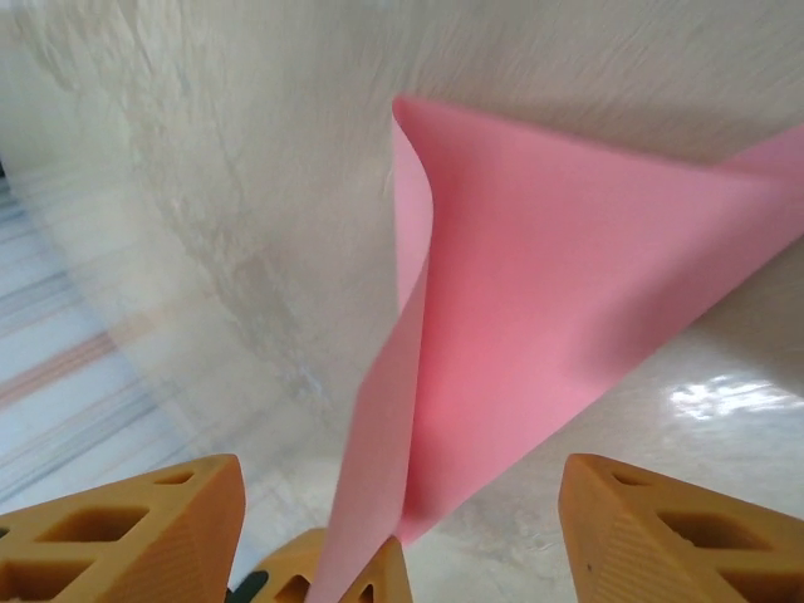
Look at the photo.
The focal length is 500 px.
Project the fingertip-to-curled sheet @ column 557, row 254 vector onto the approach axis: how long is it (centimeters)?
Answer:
2.8
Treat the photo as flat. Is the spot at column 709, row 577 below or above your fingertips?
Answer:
below
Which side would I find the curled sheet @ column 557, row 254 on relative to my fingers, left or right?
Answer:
right
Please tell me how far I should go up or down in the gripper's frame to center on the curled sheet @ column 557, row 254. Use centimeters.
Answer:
3.5 up
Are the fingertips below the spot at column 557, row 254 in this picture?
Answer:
yes
